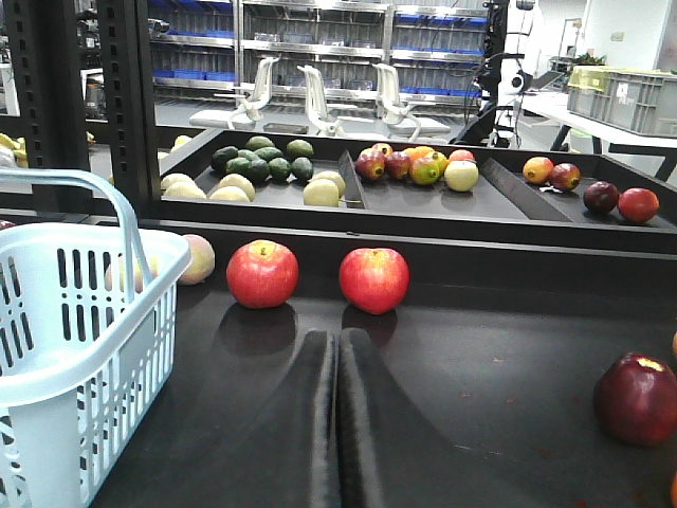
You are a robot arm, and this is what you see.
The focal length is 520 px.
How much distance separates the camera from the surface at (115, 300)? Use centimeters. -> Roughly 58 cm from the viewpoint.
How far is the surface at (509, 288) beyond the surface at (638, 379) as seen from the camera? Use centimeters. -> Approximately 34 cm.
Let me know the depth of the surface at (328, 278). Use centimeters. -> Estimated at 83 cm.
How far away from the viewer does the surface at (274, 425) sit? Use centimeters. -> Approximately 8 cm.
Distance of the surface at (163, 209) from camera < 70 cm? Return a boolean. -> False
